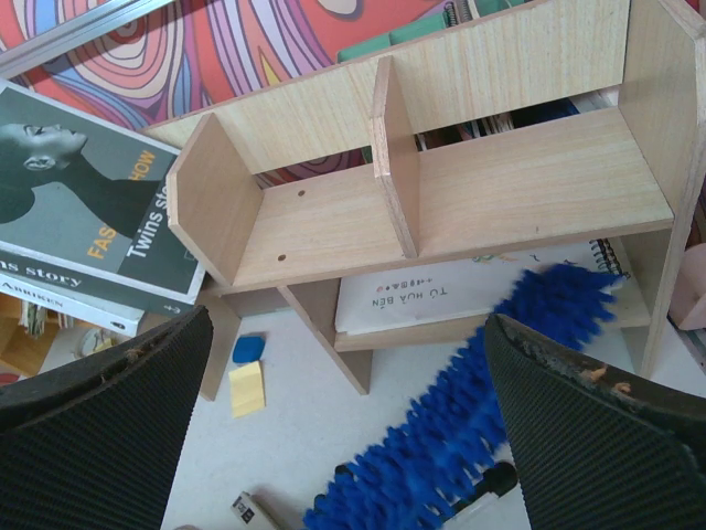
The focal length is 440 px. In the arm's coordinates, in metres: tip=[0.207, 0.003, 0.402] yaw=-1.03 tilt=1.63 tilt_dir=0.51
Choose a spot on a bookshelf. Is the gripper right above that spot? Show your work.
Bookshelf: pixel (616, 171)
Spot straight below the gripper: (443, 472)
Gap right in the image ≈ 0.170 m
Gap up in the image ≈ 0.204 m
Image right, in the arm's axes = (cos(yaw), sin(yaw)) = (cos(-1.03), sin(-1.03)) = (0.515, -0.857)
Image up, in the arm's axes = (-sin(yaw), cos(yaw)) = (0.857, 0.515)
Move = gap right × image right + gap up × image up = 0.170 × (0.515, -0.857) + 0.204 × (0.857, 0.515) = (0.262, -0.041) m
Target = tip + move = (0.207, 0.003) + (0.262, -0.041) = (0.469, -0.038) m
Length of the move = √(0.262² + (-0.041)²) = 0.265 m
Lined up (within 0.02 m)? 0.265 ≥ 0.02, so no
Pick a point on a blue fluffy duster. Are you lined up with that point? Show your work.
Blue fluffy duster: pixel (400, 486)
Spot straight below the gripper: (443, 472)
Gap right in the image ≈ -0.041 m
Gap up in the image ≈ 0.014 m, after correcting for the viewing angle (in raw pixels, the point is below the landing spot)
Image right, in the arm's axes = (cos(yaw), sin(yaw)) = (cos(-1.03), sin(-1.03)) = (0.515, -0.857)
Image up, in the arm's axes = (-sin(yaw), cos(yaw)) = (0.857, 0.515)
Move = gap right × image right + gap up × image up = -0.041 × (0.515, -0.857) + 0.014 × (0.857, 0.515) = (-0.009, 0.042) m
Target = tip + move = (0.207, 0.003) + (-0.009, 0.042) = (0.198, 0.045) m
Length of the move = √((-0.009)² + 0.042²) = 0.043 m
Lined up (within 0.02 m)? 0.043 ≥ 0.02, so no
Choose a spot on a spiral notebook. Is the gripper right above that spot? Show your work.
Spiral notebook: pixel (464, 287)
Spot straight below the gripper: (443, 472)
Gap right in the image ≈ 0.032 m
Gap up in the image ≈ 0.214 m
Image right, in the arm's axes = (cos(yaw), sin(yaw)) = (cos(-1.03), sin(-1.03)) = (0.515, -0.857)
Image up, in the arm's axes = (-sin(yaw), cos(yaw)) = (0.857, 0.515)
Move = gap right × image right + gap up × image up = 0.032 × (0.515, -0.857) + 0.214 × (0.857, 0.515) = (0.200, 0.083) m
Target = tip + move = (0.207, 0.003) + (0.200, 0.083) = (0.407, 0.086) m
Length of the move = √(0.200² + 0.083²) = 0.217 m
Lined up (within 0.02 m)? 0.217 ≥ 0.02, so no
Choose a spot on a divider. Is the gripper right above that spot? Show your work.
Divider: pixel (214, 195)
Spot straight below the gripper: (443, 472)
Gap right in the image ≈ -0.171 m
Gap up in the image ≈ 0.250 m
Image right, in the arm's axes = (cos(yaw), sin(yaw)) = (cos(-1.03), sin(-1.03)) = (0.515, -0.857)
Image up, in the arm's axes = (-sin(yaw), cos(yaw)) = (0.857, 0.515)
Move = gap right × image right + gap up × image up = -0.171 × (0.515, -0.857) + 0.250 × (0.857, 0.515) = (0.126, 0.275) m
Target = tip + move = (0.207, 0.003) + (0.126, 0.275) = (0.333, 0.278) m
Length of the move = √(0.126² + 0.275²) = 0.302 m
Lined up (within 0.02 m)? 0.302 ≥ 0.02, so no
